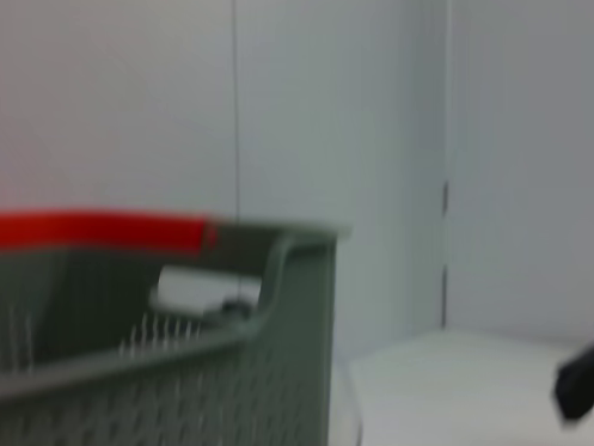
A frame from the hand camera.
How far is the spot at pixel (x=469, y=408) from where the picture was taken? Use a full sentence.
The distance between the camera and the spot at pixel (x=469, y=408) comes out to 670 mm.

In this picture, how far from the camera is the spot at pixel (x=527, y=214)? Use a full sentence.
In this image, the depth of the spot at pixel (x=527, y=214) is roughly 933 mm.

For this photo, is the spot at pixel (x=189, y=297) or the spot at pixel (x=553, y=258) closer to the camera? Use a full sentence.
In the depth comparison of the spot at pixel (x=189, y=297) and the spot at pixel (x=553, y=258), the closer one is the spot at pixel (x=189, y=297).

Which is nearer in depth, the spot at pixel (x=449, y=102) or the spot at pixel (x=120, y=280)? Use a full sentence.
The spot at pixel (x=449, y=102) and the spot at pixel (x=120, y=280) differ in depth, and the closer of them is the spot at pixel (x=120, y=280).

does the spot at pixel (x=481, y=199) exceed 2000 mm in distance from the camera
No.

